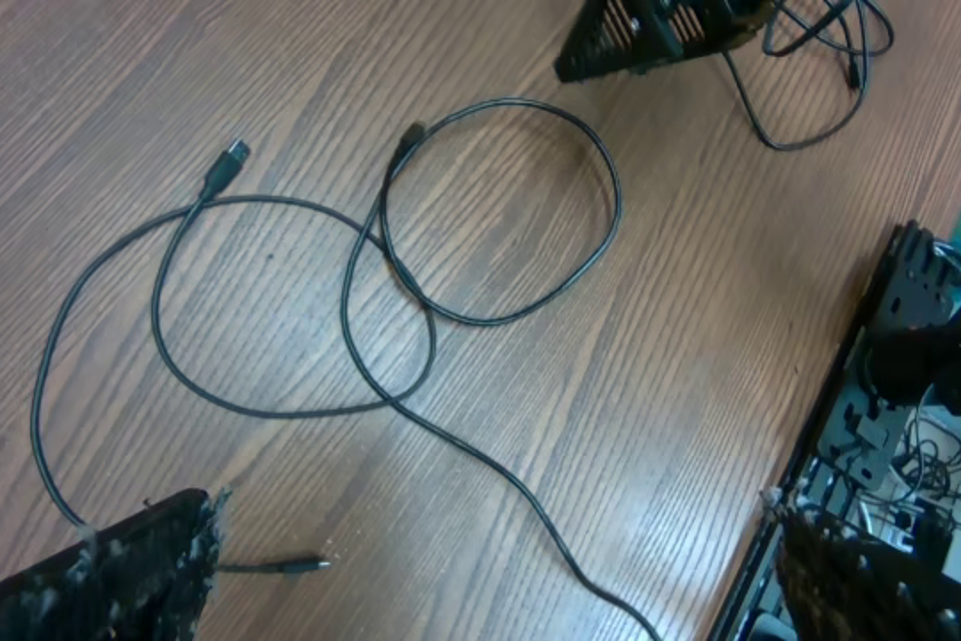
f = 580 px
**Question:** How far does the TCP still need to travel forward to reach the level of the small plug near (225, 170)?
**Answer:** Around 13.3 in.

**Question:** What lateral correction lines the TCP up with the small plug near (225, 170)?
**Answer:** Left: 7.8 in.

